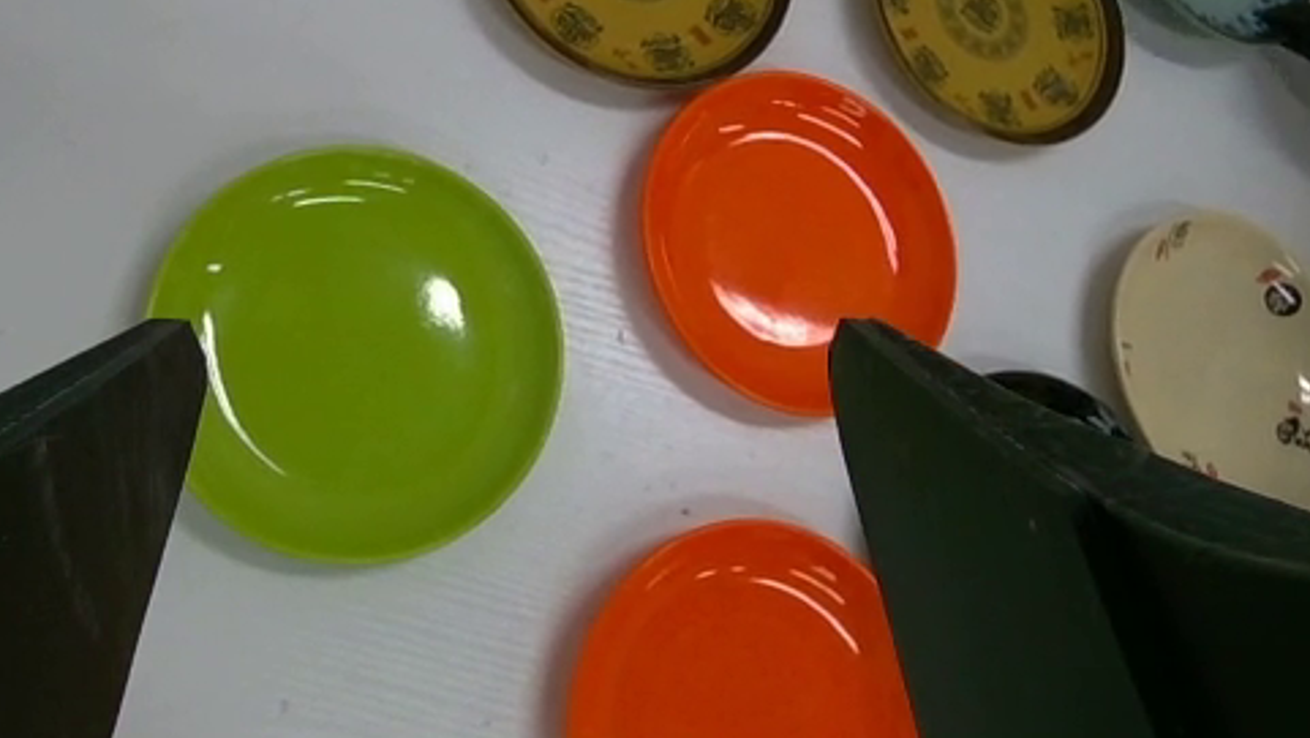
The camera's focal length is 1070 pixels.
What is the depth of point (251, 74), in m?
0.41
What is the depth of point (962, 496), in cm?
10.5
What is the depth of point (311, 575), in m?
0.37
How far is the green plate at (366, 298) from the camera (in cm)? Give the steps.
Real span ≈ 14.9 cm
Opposite edges: (314, 150), (410, 553)
Span in pixels = √((410 − 314)² + (553 − 150)²) = 414 px
Distance = focal length × real span ÷ span in pixels = 1070 × 14.9 ÷ 414 = 38.5 cm
